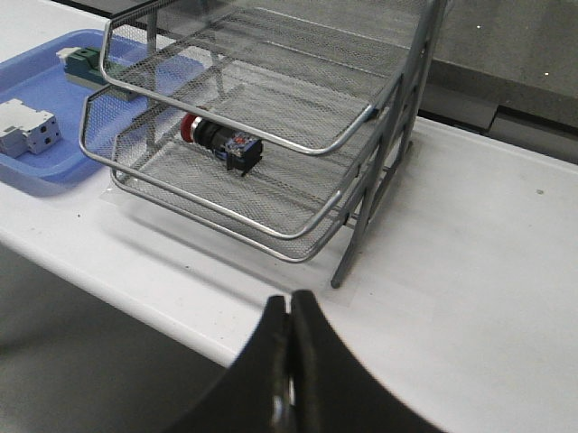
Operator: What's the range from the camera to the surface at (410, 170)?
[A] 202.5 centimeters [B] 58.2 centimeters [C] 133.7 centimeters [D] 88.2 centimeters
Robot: [B] 58.2 centimeters
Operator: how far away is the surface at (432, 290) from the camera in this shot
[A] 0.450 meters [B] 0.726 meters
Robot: [A] 0.450 meters
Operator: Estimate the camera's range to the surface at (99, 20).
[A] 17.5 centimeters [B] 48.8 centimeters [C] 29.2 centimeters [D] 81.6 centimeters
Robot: [D] 81.6 centimeters
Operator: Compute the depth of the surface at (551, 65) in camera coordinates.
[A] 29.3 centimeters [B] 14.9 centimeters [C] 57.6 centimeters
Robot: [C] 57.6 centimeters
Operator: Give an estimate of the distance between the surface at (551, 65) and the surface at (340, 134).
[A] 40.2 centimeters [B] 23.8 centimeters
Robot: [A] 40.2 centimeters
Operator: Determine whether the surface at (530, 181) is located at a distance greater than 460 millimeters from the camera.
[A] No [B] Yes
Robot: [B] Yes
